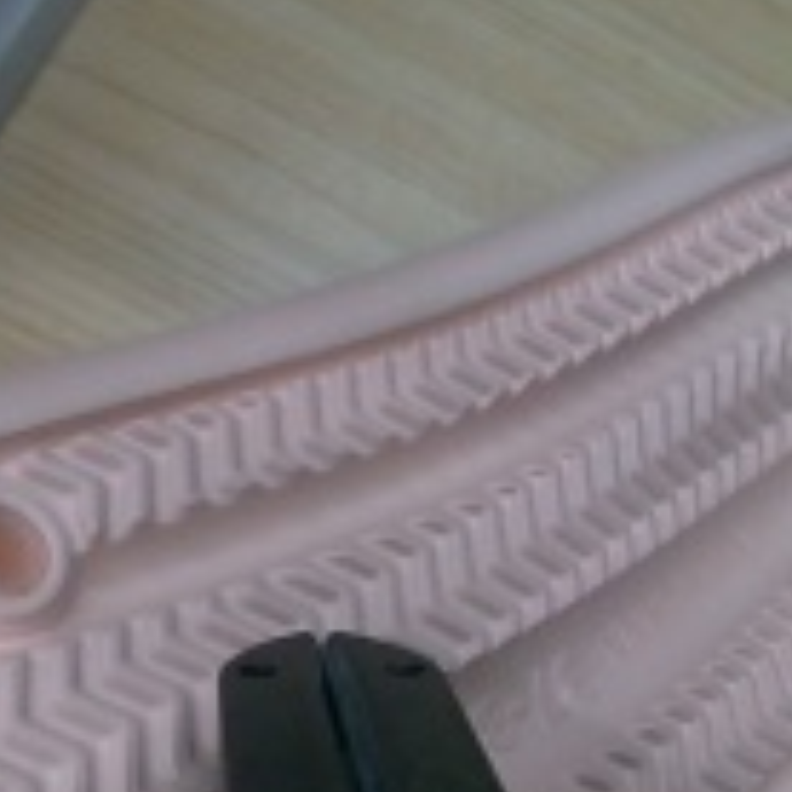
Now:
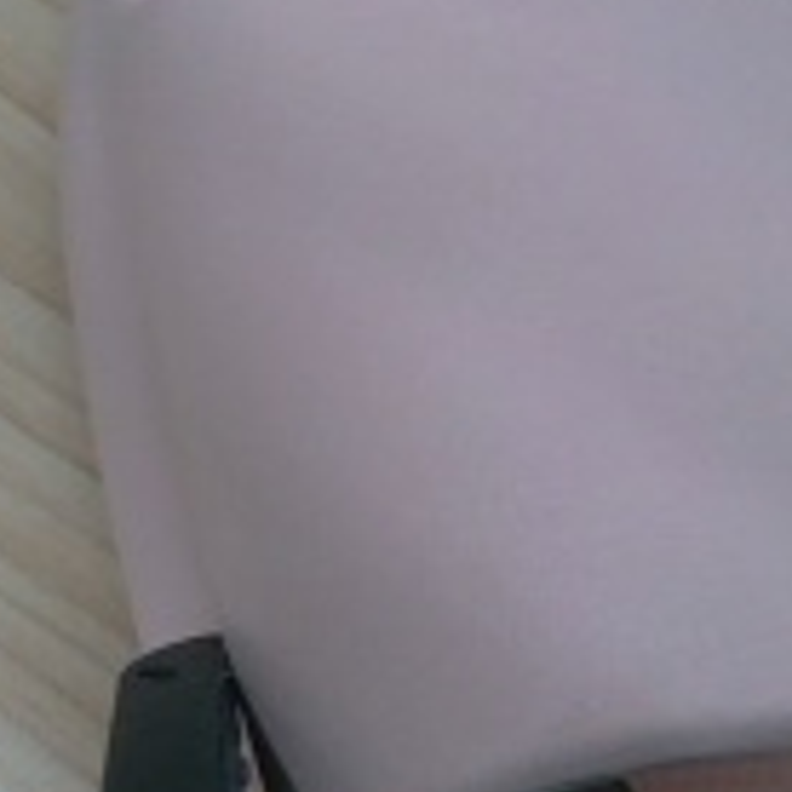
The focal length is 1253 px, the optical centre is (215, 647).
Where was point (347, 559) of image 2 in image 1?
out of view
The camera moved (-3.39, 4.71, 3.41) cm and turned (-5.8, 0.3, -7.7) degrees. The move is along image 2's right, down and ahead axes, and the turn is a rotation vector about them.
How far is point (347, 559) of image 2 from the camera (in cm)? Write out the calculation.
In image 1: out of view, so can't triangulate
Depth by eye: about 9.3 cm
